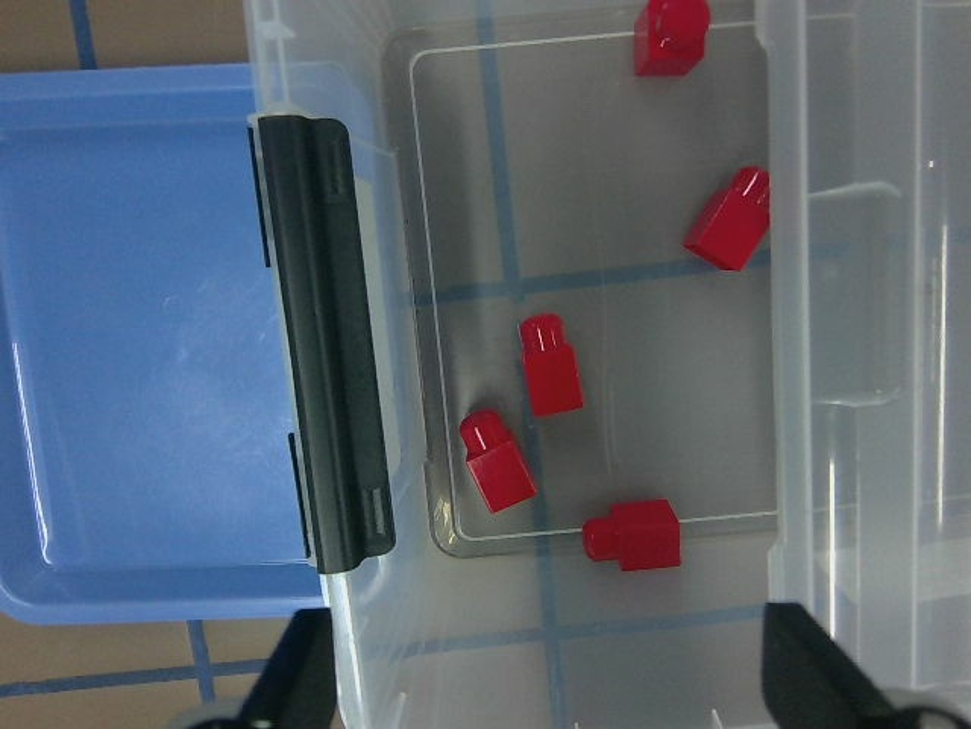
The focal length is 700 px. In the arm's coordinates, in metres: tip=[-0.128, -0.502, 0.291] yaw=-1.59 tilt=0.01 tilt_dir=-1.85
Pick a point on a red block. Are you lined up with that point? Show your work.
Red block: at (730, 228)
Spot straight below the gripper: (506, 405)
Offset right in the picture ~ 0.127 m
Offset up in the picture ~ 0.104 m
Picture right, in the arm's axes = (cos(yaw), sin(yaw)) = (cos(-1.59), sin(-1.59)) = (-0.019, -1.000)
Picture up, in the arm's axes = (-sin(yaw), cos(yaw)) = (1.000, -0.019)
Move = offset right * picture right + offset up * picture up = 0.127 * (-0.019, -1.000) + 0.104 * (1.000, -0.019) = (0.102, -0.129) m
New position = tip + move = (-0.128, -0.502) + (0.102, -0.129) = (-0.026, -0.631) m
Length of the move = sqrt(0.102**2 + (-0.129)**2) = 0.164 m
Lined up (within 0.02 m)? 0.164 >= 0.02, so no
